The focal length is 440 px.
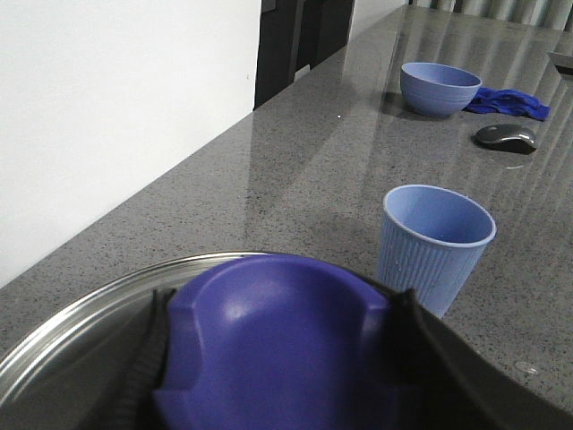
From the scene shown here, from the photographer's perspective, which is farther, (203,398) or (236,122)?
(236,122)

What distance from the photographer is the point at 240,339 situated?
0.101 metres

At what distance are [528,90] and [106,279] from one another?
1.047 m

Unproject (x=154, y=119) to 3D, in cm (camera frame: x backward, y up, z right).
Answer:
(-48.3, 8.3, -14.6)

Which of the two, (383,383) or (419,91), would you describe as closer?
(383,383)

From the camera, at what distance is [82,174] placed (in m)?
0.406

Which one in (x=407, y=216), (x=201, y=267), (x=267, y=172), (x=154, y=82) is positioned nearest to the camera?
(x=201, y=267)

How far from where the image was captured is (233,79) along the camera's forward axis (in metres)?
0.641

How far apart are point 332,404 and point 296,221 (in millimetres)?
388

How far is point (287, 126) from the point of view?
0.700 meters

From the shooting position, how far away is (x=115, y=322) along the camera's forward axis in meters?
0.215

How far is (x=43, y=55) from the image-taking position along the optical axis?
32.9 cm

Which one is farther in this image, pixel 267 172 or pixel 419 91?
pixel 419 91

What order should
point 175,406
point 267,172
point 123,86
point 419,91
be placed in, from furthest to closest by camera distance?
point 419,91, point 267,172, point 123,86, point 175,406

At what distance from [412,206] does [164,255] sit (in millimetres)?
223

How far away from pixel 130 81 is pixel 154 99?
46 mm

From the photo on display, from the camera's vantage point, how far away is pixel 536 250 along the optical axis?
48.8 centimetres

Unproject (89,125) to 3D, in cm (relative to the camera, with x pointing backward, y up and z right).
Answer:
(-39.5, 6.2, -17.6)

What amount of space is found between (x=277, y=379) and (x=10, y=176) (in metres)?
0.319

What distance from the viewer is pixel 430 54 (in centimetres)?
128.4

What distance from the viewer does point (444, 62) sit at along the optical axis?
1213 mm

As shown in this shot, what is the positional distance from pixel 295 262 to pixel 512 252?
0.440 metres

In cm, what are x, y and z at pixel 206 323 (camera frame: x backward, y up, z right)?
(-9.8, -2.9, -1.8)
